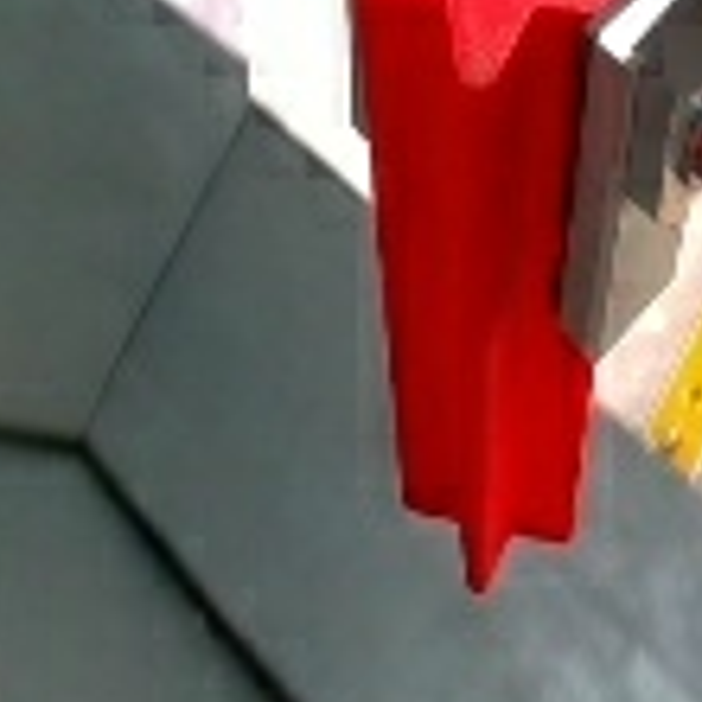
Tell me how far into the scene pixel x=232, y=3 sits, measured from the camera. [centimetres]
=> 78.1 centimetres
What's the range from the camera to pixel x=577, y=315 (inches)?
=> 4.9 inches
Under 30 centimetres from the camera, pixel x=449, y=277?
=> yes
